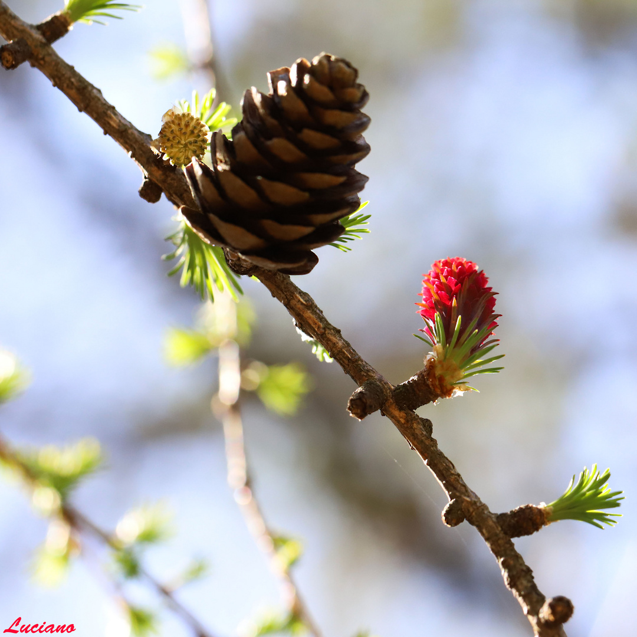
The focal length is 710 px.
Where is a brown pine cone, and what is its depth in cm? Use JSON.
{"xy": [285, 167], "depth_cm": 9.8}
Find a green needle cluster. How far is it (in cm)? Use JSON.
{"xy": [587, 500], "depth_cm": 10.3}
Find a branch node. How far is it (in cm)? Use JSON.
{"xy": [522, 520], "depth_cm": 10.0}
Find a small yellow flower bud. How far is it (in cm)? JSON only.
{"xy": [182, 137], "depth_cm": 11.0}
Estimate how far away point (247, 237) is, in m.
0.096
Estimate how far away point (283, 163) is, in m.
0.098
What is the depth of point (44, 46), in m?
0.116
